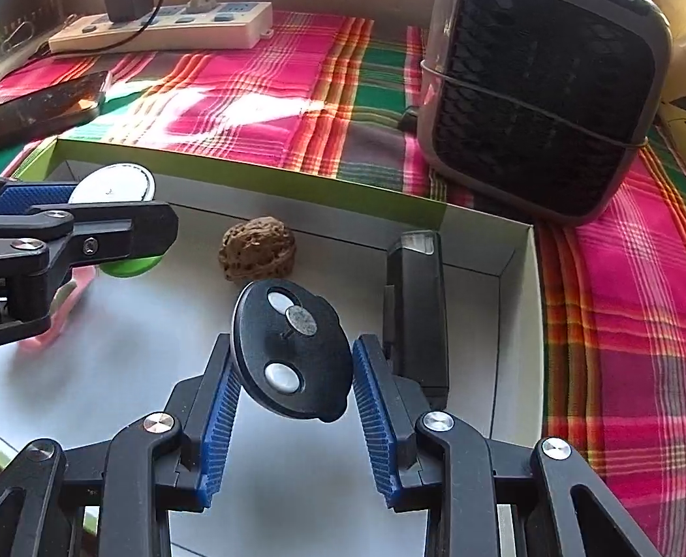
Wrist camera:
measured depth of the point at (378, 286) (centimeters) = 16.8
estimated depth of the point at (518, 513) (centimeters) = 7.0
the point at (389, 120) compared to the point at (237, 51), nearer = point at (389, 120)
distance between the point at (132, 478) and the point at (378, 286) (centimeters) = 12.5
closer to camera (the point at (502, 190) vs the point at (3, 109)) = point at (502, 190)
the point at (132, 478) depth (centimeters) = 5.9
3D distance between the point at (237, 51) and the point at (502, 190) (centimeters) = 25.7
